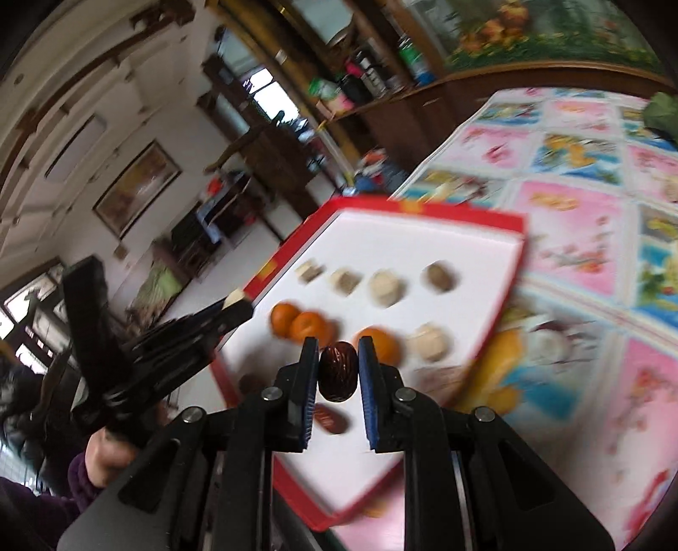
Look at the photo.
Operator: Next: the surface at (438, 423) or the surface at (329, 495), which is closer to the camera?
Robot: the surface at (438, 423)
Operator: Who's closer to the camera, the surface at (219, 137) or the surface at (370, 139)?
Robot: the surface at (370, 139)
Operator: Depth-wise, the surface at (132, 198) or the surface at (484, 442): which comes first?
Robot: the surface at (484, 442)
